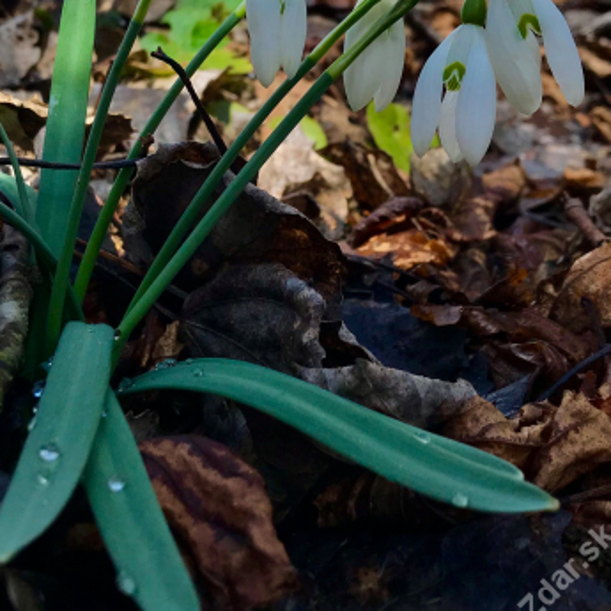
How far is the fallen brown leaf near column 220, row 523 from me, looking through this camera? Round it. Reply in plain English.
Estimated at 20 cm.
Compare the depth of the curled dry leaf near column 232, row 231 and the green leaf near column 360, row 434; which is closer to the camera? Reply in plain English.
The green leaf is nearer.
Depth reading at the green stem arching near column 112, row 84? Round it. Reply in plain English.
Approximately 23 cm.
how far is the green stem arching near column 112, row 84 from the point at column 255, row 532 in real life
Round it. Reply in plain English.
I get 10 cm.
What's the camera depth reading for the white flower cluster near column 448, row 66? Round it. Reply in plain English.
24 cm.
